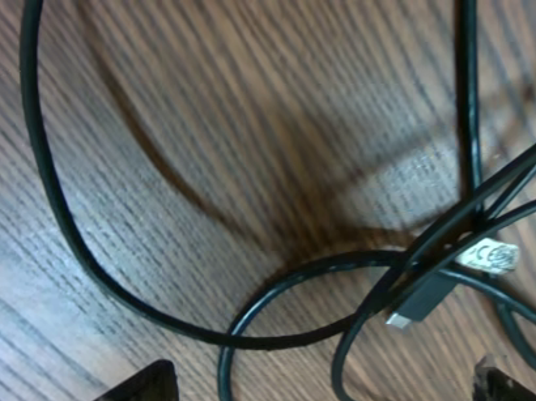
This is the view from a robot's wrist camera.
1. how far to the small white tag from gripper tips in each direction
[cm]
5.2 cm to the right, 0.7 cm up and 4.8 cm forward
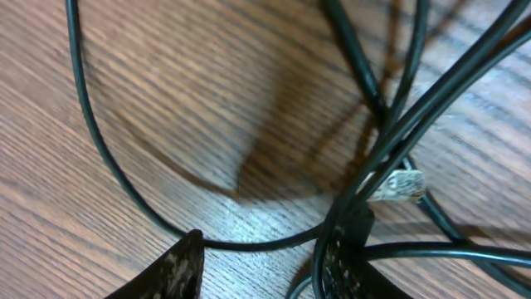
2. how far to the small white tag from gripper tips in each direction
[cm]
4.6 cm to the right, 2.2 cm up and 0.3 cm forward
